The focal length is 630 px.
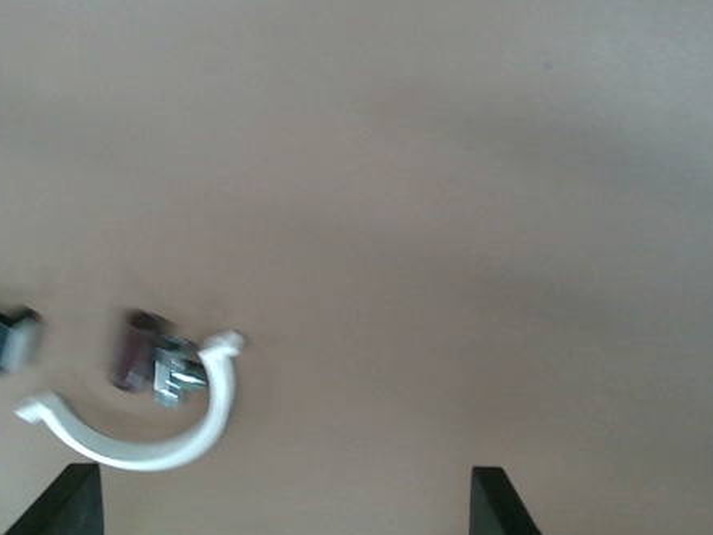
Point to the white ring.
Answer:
[149,458]

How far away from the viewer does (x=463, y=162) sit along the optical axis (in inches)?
17.87

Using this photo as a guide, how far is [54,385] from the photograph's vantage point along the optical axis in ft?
1.708

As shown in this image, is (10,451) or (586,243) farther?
(10,451)

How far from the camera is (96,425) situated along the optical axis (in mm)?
537

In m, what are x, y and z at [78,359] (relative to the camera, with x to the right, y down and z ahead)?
(-0.233, 0.077, 0.512)

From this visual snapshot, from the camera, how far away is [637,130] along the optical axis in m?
0.448

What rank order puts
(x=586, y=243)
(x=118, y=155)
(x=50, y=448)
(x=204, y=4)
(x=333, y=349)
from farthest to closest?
1. (x=50, y=448)
2. (x=333, y=349)
3. (x=586, y=243)
4. (x=118, y=155)
5. (x=204, y=4)

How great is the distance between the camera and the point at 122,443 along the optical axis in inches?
21.39

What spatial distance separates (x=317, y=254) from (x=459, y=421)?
194mm

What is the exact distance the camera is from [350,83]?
16.96 inches

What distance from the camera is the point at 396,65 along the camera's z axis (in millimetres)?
427

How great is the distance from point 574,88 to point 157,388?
0.389m

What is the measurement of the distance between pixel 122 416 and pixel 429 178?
33.0cm

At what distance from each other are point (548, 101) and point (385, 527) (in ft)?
1.317

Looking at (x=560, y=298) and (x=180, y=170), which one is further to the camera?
(x=560, y=298)

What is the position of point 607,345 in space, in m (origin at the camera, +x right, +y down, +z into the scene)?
(0.201, 0.063, 0.515)

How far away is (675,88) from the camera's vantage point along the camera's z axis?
0.437 m
